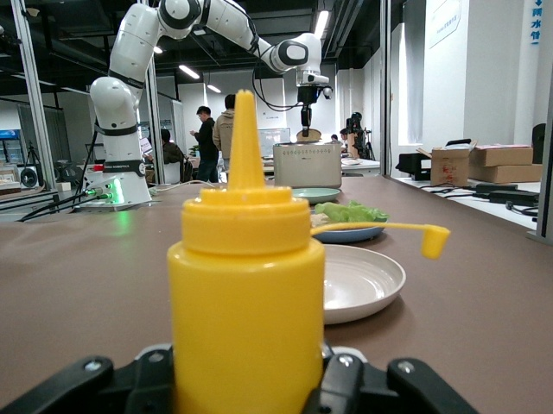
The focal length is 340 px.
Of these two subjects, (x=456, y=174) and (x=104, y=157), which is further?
(x=456, y=174)

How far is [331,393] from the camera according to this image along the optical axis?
9.1 centimetres

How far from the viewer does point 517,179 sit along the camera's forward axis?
1.273 m

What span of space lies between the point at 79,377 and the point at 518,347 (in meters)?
0.308

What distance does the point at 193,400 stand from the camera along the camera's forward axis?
9.6 centimetres

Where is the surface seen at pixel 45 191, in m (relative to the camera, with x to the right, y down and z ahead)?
(-1.318, -0.099, 1.872)

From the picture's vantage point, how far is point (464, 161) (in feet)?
4.021

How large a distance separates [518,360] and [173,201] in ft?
3.470

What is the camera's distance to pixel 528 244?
1.706 feet

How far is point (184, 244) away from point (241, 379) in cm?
4.1

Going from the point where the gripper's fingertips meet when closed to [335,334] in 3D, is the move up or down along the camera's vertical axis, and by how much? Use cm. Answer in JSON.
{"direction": "down", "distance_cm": 5.2}

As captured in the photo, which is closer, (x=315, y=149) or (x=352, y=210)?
(x=352, y=210)

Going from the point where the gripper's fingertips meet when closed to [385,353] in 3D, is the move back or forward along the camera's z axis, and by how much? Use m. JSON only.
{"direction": "forward", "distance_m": 0.101}

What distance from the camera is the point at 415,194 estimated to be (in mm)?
1082

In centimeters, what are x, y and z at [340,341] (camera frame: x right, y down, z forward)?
(5.3, 11.4, 28.4)

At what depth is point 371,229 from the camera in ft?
1.836

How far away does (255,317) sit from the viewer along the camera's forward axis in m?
0.089

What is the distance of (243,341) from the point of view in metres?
0.090

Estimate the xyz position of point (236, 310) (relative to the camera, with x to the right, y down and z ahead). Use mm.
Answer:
(-11, 27, 89)

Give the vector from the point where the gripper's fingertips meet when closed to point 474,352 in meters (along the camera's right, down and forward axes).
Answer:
(0.166, 0.054, 0.098)

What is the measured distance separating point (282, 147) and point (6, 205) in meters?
1.379

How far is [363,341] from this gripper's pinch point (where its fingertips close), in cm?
15.5

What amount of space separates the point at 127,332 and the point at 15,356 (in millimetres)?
87

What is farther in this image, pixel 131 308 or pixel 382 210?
pixel 382 210

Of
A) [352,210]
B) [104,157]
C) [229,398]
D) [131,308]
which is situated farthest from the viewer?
[104,157]

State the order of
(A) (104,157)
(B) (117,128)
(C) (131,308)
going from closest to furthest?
(C) (131,308)
(B) (117,128)
(A) (104,157)

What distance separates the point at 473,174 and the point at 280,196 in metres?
1.561
